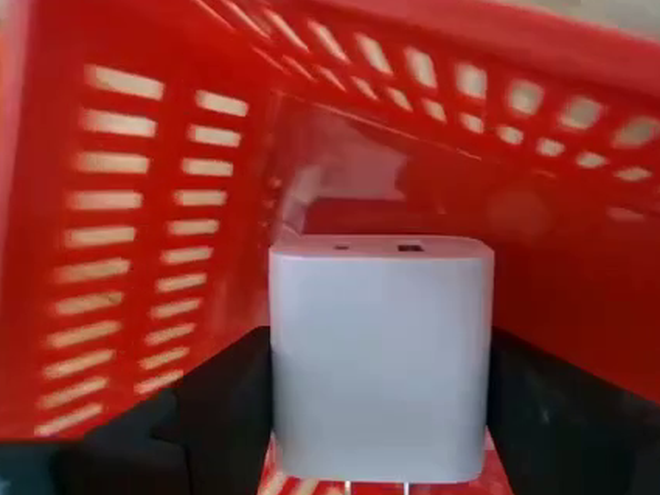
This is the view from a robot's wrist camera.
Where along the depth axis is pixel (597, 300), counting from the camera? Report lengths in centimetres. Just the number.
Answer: 10.8
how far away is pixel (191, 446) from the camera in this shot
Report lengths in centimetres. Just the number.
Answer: 6.0
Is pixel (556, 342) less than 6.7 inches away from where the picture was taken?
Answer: Yes.
